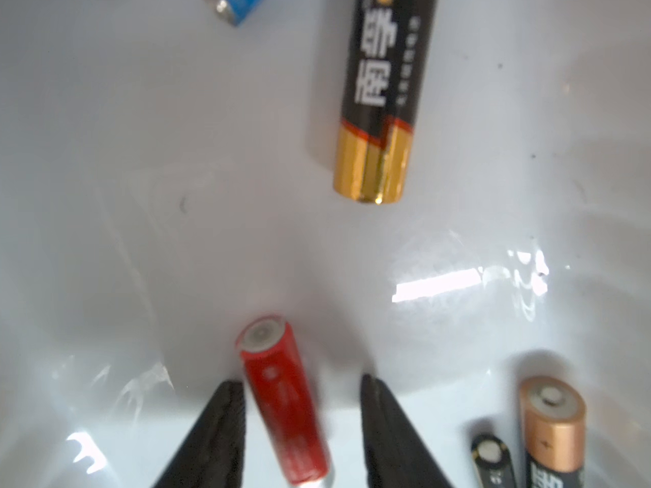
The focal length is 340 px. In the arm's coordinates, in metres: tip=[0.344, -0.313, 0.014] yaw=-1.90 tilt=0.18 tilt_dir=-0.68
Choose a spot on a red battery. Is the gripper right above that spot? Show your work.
Red battery: pixel (265, 345)
Where the gripper would land: (305, 397)
Error right in the image: about -0.010 m
Error up in the image: about 0.022 m
Image right, in the arm's axes = (cos(yaw), sin(yaw)) = (cos(-1.90), sin(-1.90)) = (-0.323, -0.946)
Image up, in the arm's axes = (-sin(yaw), cos(yaw)) = (0.946, -0.323)
Move = error right * image right + error up * image up = -0.010 * (-0.323, -0.946) + 0.022 * (0.946, -0.323) = (0.024, 0.002) m
New position = tip + move = (0.344, -0.313) + (0.024, 0.002) = (0.368, -0.311) m
Length of the move = sqrt(0.024^2 + 0.002^2) = 0.024 m
Lined up (within 0.02 m)? 0.024 >= 0.02, so no
